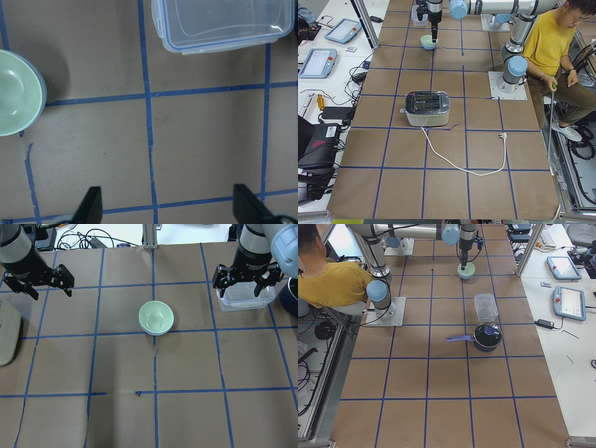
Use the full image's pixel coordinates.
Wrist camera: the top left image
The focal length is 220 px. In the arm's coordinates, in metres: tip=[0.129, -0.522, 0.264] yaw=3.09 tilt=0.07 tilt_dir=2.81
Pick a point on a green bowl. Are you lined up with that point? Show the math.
Green bowl: at (16, 93)
Where the gripper would land: (147, 123)
Offset right in the picture ≈ -0.238 m
Offset up in the picture ≈ 0.067 m
Picture right, in the arm's axes = (cos(yaw), sin(yaw)) = (cos(3.09), sin(3.09)) = (-0.999, 0.052)
Picture up, in the arm's axes = (-sin(yaw), cos(yaw)) = (-0.052, -0.999)
Move = offset right × picture right + offset up × picture up = -0.238 × (-0.999, 0.052) + 0.067 × (-0.052, -0.999) = (0.234, -0.079) m
Target = tip + move = (0.129, -0.522) + (0.234, -0.079) = (0.363, -0.601) m
Length of the move = √(0.234² + (-0.079)²) = 0.247 m
Lined up (within 0.02 m)? 0.247 ≥ 0.02, so no
